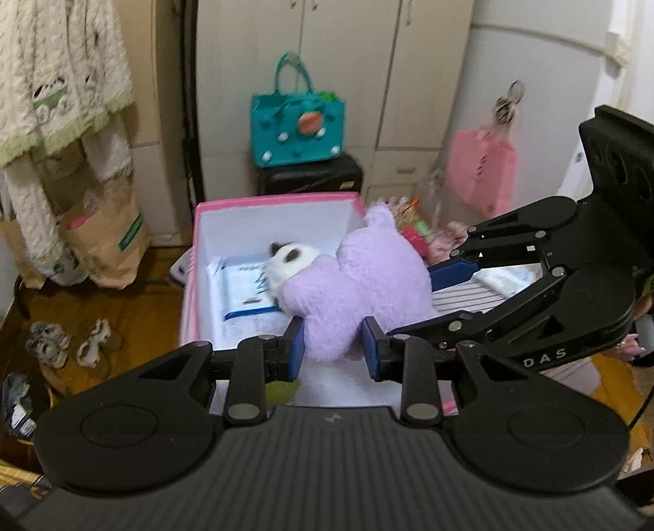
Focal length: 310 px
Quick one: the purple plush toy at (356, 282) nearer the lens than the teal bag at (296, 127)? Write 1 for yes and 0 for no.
1

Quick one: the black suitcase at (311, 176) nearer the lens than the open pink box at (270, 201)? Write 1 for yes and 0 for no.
0

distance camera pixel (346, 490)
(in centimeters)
Pixel (346, 490) sits about 3.8 centimeters away.

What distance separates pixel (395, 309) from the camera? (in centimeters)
I'd estimate 17.5 centimeters.

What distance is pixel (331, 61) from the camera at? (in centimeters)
Roughly 92.4 centimeters.

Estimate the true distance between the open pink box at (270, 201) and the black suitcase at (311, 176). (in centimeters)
About 61.7 centimeters, straight-line.

